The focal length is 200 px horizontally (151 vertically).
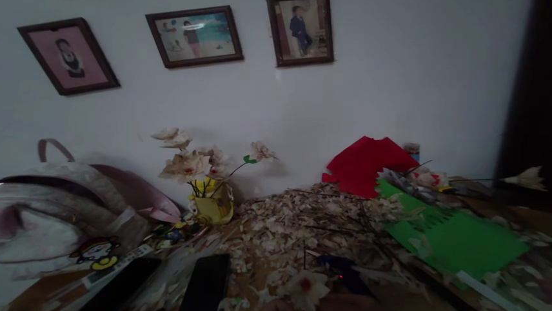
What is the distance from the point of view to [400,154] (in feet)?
2.079

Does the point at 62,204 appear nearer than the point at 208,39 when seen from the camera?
Yes

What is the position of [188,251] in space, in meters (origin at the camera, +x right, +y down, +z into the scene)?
(-0.203, 0.296, 0.500)

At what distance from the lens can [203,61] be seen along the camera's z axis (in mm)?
506

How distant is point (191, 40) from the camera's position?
48.1 cm

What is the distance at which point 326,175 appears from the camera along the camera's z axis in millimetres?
630

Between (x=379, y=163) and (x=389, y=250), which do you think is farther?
(x=379, y=163)

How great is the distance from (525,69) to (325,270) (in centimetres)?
89.6

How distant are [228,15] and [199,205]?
2.115ft

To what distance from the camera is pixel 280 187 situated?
27.06 inches

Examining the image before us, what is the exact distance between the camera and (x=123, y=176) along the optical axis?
0.620 m

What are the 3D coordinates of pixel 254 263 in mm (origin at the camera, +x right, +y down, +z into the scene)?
(-43, 295, 443)

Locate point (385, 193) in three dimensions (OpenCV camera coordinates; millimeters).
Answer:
(323, 144, 593)

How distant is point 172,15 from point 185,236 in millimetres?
728

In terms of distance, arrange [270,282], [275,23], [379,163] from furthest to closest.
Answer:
[379,163] > [275,23] > [270,282]

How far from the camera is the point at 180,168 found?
0.363 meters

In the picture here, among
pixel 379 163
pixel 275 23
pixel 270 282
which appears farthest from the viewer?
pixel 379 163

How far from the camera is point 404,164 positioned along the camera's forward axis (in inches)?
25.29

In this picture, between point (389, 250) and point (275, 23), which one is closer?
point (389, 250)

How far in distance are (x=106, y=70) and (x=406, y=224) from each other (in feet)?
2.896

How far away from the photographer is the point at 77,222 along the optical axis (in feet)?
1.381

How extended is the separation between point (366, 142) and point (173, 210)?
2.234 feet

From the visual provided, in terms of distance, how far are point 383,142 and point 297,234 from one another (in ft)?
1.452
